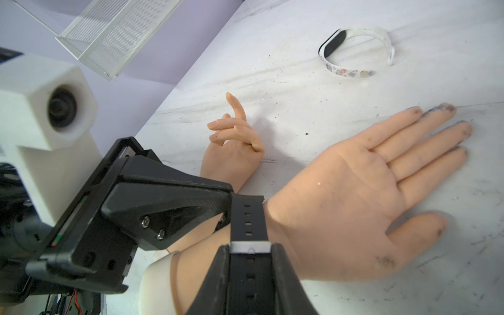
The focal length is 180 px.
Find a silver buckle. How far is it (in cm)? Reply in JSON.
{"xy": [249, 247], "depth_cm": 8.5}
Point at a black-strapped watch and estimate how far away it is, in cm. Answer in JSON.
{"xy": [248, 218], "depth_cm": 10.0}
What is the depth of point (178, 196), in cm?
12.0
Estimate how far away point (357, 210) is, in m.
0.12
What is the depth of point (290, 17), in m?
0.38
